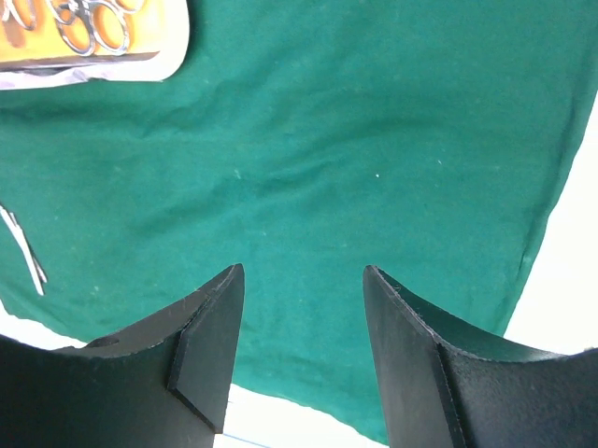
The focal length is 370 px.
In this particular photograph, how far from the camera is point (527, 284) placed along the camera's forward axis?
220mm

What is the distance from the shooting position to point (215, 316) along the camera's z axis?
0.102m

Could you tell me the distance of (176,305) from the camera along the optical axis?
0.100 metres

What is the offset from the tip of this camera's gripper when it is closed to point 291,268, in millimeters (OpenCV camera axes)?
(-10, 11, 130)

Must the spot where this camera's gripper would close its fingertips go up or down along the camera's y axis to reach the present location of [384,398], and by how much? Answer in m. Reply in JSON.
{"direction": "down", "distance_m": 0.034}

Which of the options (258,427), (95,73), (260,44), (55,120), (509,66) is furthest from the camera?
(258,427)

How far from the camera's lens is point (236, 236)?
281 mm

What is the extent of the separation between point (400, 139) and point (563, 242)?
10.6cm

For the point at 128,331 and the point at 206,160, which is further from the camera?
the point at 206,160

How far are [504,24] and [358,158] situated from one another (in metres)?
0.092

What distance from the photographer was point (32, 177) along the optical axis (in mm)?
332

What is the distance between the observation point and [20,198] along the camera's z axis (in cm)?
35.7

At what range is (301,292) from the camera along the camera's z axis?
290 mm

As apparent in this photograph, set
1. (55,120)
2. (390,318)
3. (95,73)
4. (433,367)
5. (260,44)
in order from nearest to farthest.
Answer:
(433,367) → (390,318) → (260,44) → (95,73) → (55,120)

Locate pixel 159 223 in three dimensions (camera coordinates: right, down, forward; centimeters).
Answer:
(-12.2, -0.5, 30.4)

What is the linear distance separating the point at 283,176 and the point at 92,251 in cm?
23.9

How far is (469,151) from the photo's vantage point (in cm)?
18.9

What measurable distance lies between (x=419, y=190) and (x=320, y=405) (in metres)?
0.251

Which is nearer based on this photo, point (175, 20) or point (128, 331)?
point (128, 331)

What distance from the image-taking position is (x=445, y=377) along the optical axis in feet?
0.208

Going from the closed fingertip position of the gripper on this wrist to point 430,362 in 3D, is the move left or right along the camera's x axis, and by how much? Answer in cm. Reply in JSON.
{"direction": "right", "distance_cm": 2.5}

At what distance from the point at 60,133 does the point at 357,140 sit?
21.9 cm

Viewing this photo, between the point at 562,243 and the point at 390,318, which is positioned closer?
the point at 390,318

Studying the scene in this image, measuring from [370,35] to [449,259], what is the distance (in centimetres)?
13.8

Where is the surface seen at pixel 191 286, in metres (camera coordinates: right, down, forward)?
(-0.105, 0.051, 0.335)

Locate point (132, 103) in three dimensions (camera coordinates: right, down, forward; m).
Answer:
(-0.116, -0.085, 0.243)

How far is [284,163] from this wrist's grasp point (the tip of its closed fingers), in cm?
10.2
